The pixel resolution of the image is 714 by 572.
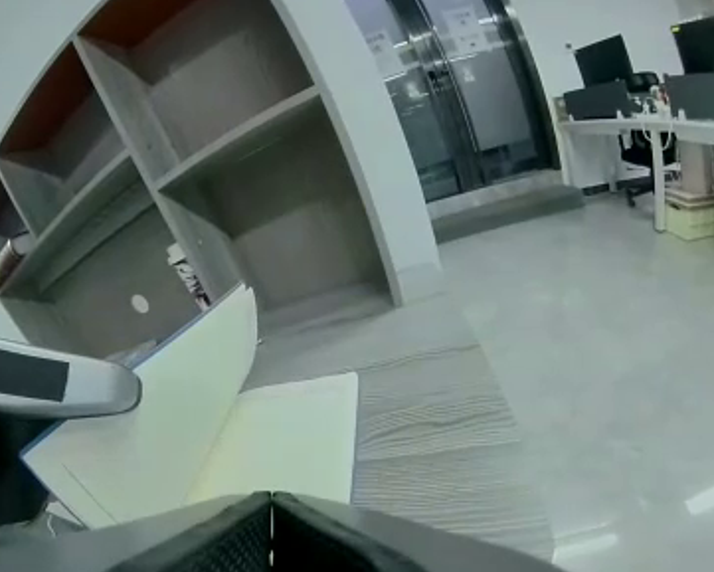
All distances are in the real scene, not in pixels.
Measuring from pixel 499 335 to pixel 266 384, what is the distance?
1.365 metres

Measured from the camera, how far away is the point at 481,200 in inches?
111.77

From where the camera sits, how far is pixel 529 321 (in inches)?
57.08

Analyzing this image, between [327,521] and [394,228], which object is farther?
[394,228]

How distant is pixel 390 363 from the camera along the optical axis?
29.2 cm

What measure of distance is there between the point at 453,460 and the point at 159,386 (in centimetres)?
18.9

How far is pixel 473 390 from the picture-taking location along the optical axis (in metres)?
0.229

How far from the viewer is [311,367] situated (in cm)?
32.5

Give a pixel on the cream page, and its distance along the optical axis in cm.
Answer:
(293, 440), 22.5 cm

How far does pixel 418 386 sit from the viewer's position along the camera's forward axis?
25.0cm

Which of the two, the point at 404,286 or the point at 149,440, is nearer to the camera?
the point at 149,440

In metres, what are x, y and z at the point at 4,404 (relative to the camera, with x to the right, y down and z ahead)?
(-0.132, 0.039, 0.057)

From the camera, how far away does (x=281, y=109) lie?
1.021 feet

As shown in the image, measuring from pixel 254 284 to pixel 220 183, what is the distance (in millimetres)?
191

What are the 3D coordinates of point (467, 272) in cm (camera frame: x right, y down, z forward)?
(75.6, -10.6, 209.7)

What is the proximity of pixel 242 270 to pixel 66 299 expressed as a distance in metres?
0.556

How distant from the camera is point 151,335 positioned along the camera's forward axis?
1.967ft

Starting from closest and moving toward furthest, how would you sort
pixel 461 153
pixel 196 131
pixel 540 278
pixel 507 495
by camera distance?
pixel 507 495 < pixel 196 131 < pixel 540 278 < pixel 461 153
